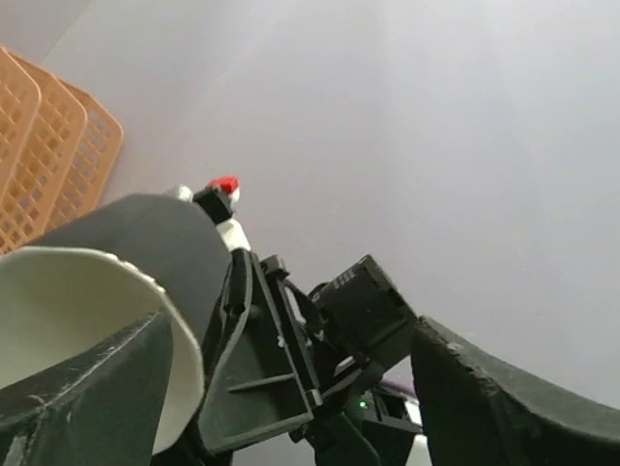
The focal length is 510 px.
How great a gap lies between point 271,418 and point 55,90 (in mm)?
562

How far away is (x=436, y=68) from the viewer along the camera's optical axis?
2.192 ft

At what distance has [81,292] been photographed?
0.155 metres

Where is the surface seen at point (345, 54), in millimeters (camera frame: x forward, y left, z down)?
(692, -46, -236)

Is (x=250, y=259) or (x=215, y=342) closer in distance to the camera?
(x=215, y=342)

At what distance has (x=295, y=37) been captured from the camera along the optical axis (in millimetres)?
705

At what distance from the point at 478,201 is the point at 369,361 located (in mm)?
392

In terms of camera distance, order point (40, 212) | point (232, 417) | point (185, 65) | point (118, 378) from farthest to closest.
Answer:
point (185, 65)
point (40, 212)
point (232, 417)
point (118, 378)

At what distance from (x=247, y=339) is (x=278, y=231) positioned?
45.3 cm

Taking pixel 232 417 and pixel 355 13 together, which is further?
pixel 355 13

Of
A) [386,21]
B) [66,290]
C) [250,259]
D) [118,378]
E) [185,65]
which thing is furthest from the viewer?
[185,65]

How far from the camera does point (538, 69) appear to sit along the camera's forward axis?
0.646 m

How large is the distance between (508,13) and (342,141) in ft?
0.840

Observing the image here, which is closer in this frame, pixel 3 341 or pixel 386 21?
pixel 3 341

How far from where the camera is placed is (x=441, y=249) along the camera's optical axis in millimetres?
667

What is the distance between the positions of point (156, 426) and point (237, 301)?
125mm

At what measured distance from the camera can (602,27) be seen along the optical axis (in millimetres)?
634

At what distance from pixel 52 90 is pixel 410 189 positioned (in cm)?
46.9

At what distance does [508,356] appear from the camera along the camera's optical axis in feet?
2.149

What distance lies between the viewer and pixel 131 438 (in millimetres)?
113

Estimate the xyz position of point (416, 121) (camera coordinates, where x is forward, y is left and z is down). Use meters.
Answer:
(0.672, -0.137, -0.143)

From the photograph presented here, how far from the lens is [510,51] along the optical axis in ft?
2.139

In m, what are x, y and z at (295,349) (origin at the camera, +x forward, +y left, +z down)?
(0.278, 0.008, 0.064)
